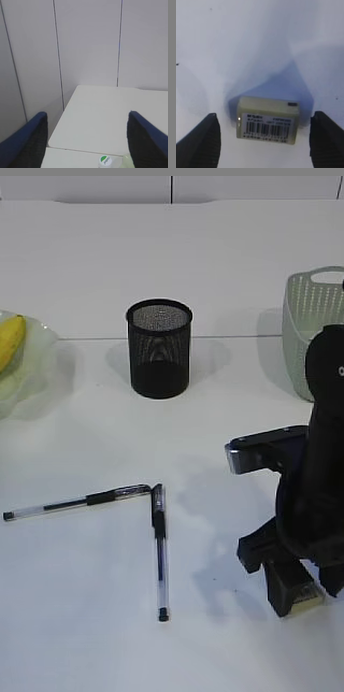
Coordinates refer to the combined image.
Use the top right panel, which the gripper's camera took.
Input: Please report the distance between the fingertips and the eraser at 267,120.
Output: That's about 0.2 inches.
